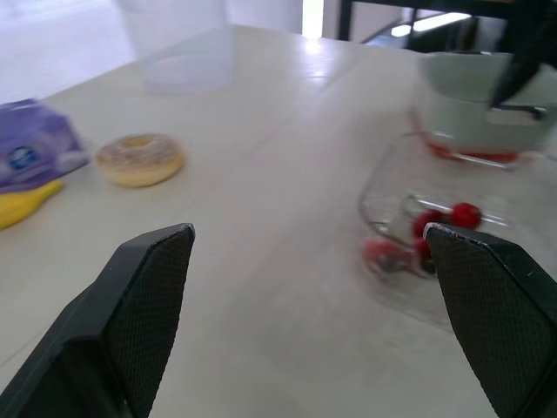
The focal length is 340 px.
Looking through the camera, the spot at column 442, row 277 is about 9.2 cm away.
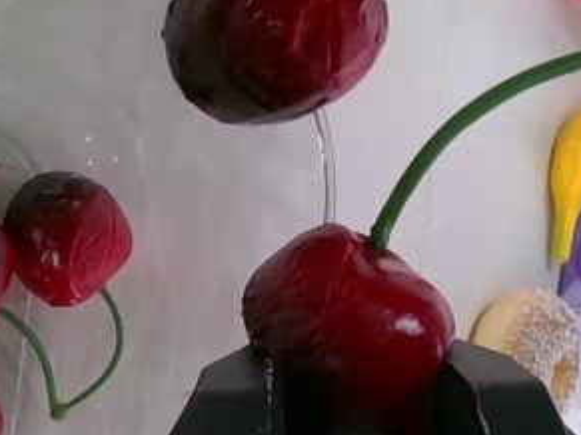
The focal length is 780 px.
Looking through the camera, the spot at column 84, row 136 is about 21.2 cm away.
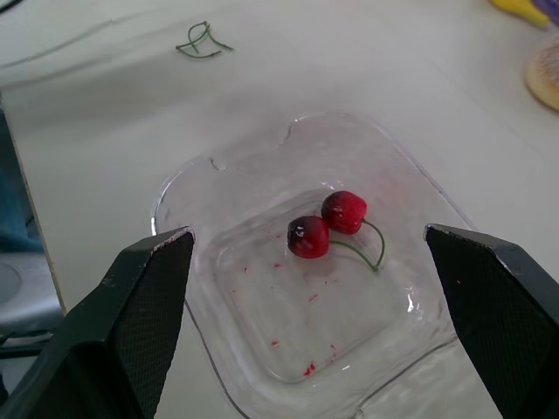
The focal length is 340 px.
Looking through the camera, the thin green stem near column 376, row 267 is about 24.4 cm away.
